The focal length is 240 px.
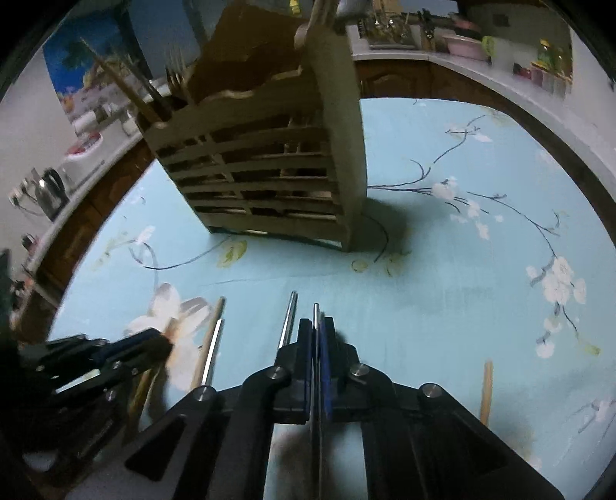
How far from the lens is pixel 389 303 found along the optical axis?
132mm

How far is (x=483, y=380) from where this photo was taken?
90mm

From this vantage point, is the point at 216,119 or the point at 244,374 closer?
the point at 216,119

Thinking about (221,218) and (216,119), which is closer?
(216,119)

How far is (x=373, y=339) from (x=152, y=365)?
0.490 ft

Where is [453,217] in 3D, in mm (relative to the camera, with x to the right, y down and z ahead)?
(108, -36, 157)

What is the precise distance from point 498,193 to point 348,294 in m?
0.171

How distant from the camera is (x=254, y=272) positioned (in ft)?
0.552

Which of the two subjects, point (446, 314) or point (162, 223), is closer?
point (446, 314)

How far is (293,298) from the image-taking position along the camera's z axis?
148 mm

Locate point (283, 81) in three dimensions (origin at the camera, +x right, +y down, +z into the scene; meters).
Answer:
(-0.012, -0.077, 0.078)

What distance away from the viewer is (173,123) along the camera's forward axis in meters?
0.112

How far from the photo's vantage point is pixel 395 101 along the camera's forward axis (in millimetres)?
329

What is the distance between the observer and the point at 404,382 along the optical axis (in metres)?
0.104

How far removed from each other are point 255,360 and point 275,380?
0.207 feet

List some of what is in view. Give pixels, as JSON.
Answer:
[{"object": "thin metal chopstick", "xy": [316, 315]}]

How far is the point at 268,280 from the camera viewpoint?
0.161 meters

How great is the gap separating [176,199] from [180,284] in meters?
0.161
